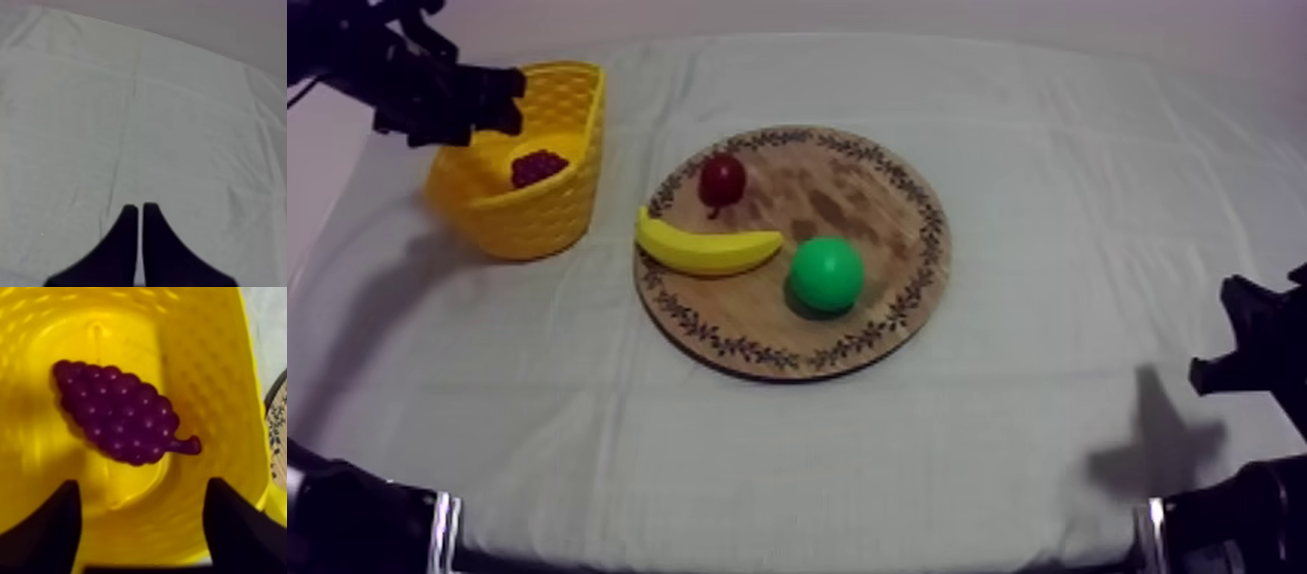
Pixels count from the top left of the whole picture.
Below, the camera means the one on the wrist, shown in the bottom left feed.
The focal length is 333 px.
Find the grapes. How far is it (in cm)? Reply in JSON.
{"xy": [121, 424], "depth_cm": 25.1}
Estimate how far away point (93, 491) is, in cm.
29.0
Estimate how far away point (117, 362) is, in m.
0.305
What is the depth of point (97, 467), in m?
0.293
